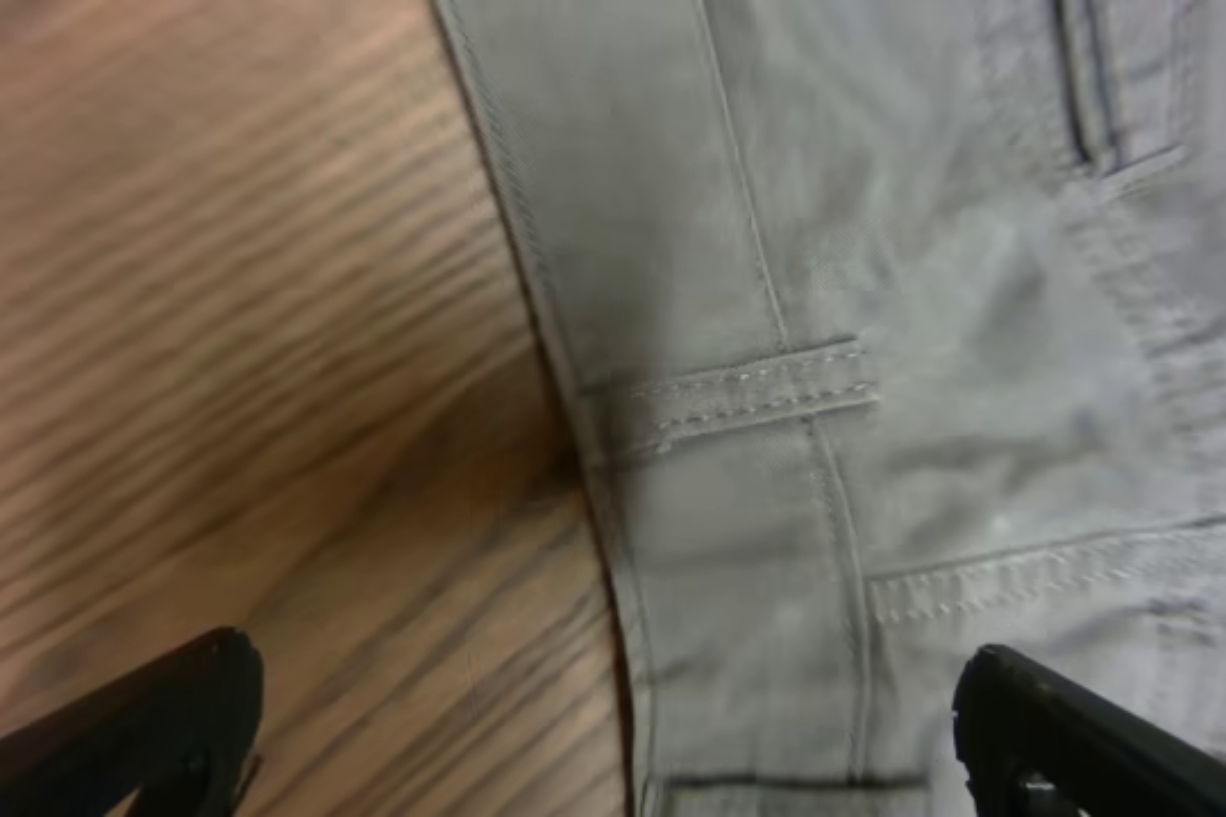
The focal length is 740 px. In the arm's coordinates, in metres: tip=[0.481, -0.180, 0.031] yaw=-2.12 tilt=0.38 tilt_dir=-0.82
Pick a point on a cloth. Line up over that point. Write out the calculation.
Cloth: pixel (925, 230)
Going straight down, the gripper lands at: (586, 582)
Gap right in the picture ≈ 0.059 m
Gap up in the picture ≈ 0.062 m
Picture right, in the arm's axes = (cos(yaw), sin(yaw)) = (cos(-2.12), sin(-2.12)) = (-0.522, -0.853)
Picture up, in the arm's axes = (-sin(yaw), cos(yaw)) = (0.853, -0.522)
Move = gap right × picture right + gap up × picture up = 0.059 × (-0.522, -0.853) + 0.062 × (0.853, -0.522) = (0.022, -0.083) m
Goal = tip + move = (0.481, -0.180) + (0.022, -0.083) = (0.503, -0.263) m
Length of the move = √(0.022² + (-0.083)²) = 0.086 m
Lined up to begin with (within 0.02 m)? 0.086 ≥ 0.02, so no
